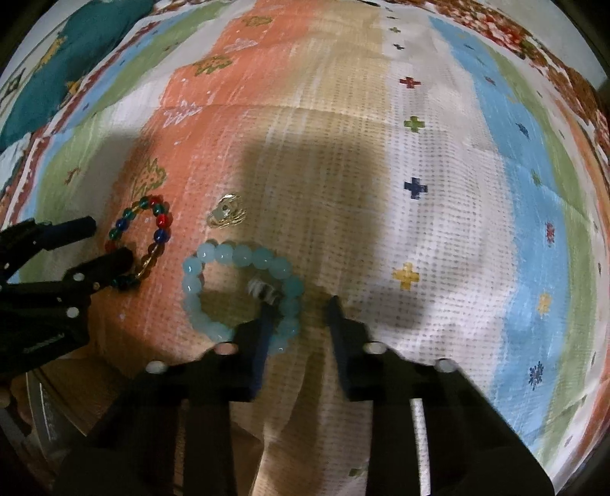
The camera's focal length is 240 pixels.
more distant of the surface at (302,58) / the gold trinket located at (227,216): The surface at (302,58).
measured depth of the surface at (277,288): 12 centimetres.
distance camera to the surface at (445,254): 12 centimetres.
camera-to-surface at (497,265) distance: 11 centimetres.
